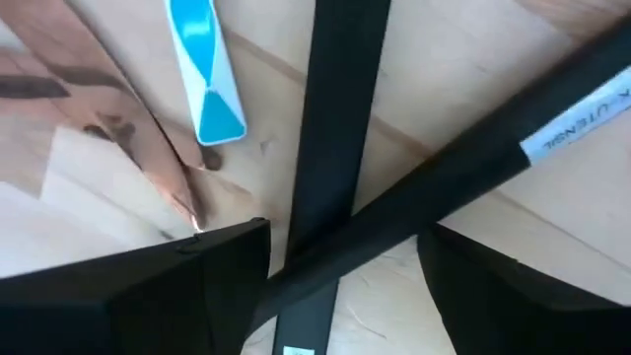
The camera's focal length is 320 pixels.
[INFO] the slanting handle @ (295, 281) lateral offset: 0.02 metres left
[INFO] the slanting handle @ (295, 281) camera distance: 0.10 metres
